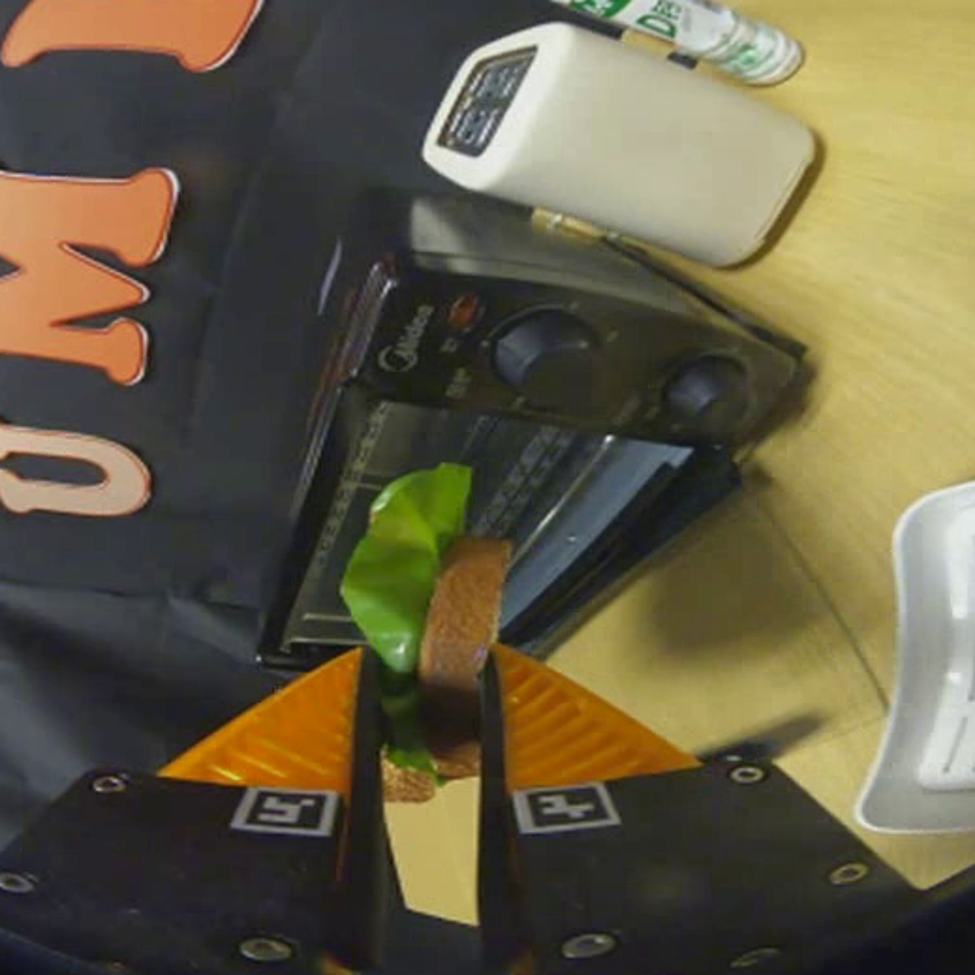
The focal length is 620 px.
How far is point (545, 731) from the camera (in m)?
0.10
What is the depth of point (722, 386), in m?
0.21
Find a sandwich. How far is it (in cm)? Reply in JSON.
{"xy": [440, 645], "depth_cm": 12.9}
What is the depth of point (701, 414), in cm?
21.8
